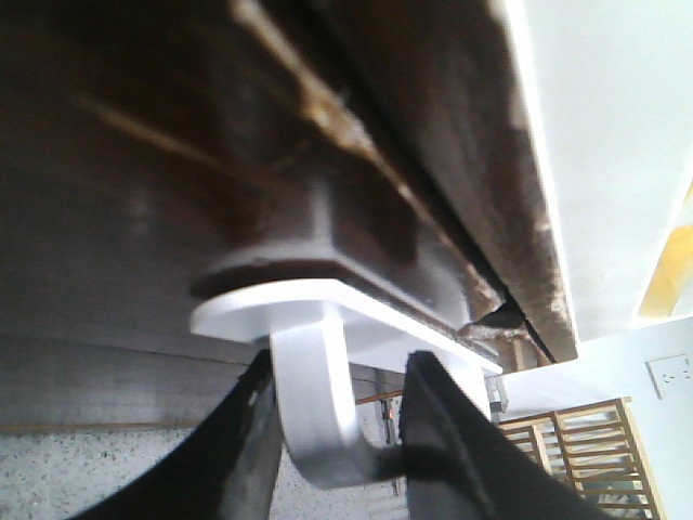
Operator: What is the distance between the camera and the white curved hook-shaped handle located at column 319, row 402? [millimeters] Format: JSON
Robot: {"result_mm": 95}
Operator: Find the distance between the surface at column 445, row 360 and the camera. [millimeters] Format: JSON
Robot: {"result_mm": 179}
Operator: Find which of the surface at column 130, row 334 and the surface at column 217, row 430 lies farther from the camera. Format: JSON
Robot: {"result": "surface at column 130, row 334"}
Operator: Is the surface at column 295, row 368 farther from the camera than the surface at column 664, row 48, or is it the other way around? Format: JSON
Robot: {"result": "surface at column 295, row 368"}
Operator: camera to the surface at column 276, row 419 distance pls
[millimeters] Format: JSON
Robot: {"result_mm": 92}
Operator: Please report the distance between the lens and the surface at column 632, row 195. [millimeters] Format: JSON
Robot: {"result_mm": 107}
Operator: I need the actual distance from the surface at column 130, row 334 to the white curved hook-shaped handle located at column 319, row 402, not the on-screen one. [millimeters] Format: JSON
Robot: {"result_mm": 40}
